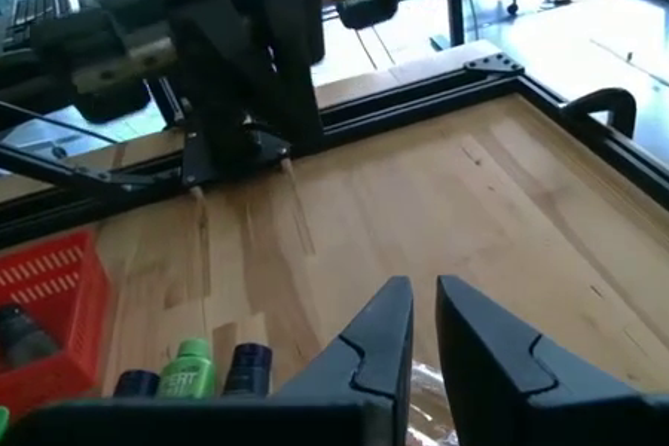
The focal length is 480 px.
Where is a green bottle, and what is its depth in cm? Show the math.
Location: (188, 378)
Opposite edges: (165, 368), (214, 368)
Apparent span = 214 - 165 = 49 px
Physical span ≈ 3.5 cm
Depth = focal length * physical span / apparent span = 480 * 3.5 / 49 = 34.3 cm
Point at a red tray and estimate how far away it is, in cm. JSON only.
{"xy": [49, 277], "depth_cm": 44.8}
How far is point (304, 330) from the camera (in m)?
0.387
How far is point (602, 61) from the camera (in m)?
2.455
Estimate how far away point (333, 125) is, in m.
0.614
